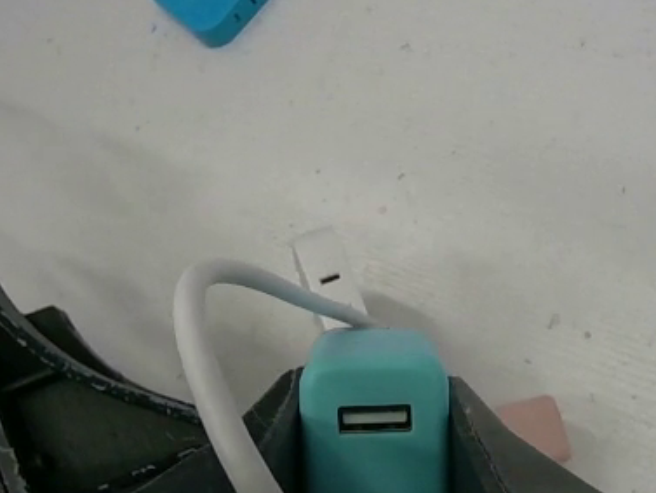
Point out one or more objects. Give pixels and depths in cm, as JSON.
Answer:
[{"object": "plug", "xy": [373, 431], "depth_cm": 11.4}]

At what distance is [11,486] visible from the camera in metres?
0.19

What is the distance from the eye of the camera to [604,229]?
0.29 metres

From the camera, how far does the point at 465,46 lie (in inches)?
13.45

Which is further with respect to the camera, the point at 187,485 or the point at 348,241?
the point at 348,241

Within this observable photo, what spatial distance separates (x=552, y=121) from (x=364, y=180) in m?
0.09

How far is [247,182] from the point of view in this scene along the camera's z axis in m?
0.36

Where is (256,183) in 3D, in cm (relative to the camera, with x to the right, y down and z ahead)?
(-3.6, -3.2, 36.3)

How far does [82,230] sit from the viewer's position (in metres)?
0.40

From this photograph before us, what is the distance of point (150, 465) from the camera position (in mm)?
208

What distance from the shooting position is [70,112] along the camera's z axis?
427 millimetres

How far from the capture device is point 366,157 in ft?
1.13

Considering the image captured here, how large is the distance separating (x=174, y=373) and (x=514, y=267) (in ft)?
0.57

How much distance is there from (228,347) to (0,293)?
5.56 inches

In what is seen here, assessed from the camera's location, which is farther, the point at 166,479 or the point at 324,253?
the point at 324,253

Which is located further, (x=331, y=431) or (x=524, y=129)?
(x=524, y=129)

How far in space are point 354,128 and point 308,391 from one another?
25.1 cm

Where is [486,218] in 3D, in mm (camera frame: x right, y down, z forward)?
(72, -13, 311)
